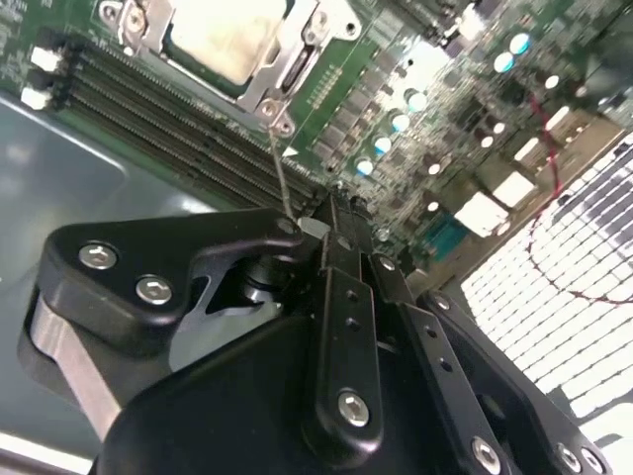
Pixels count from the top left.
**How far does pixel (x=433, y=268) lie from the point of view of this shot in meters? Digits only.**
0.228

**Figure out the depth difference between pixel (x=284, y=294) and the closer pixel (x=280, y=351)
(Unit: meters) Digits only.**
0.036

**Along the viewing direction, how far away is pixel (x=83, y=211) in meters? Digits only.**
0.211

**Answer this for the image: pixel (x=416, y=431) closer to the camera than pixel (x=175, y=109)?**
yes

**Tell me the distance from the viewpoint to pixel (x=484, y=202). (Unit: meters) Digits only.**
0.190

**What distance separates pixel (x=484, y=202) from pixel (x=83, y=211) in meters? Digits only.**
0.209

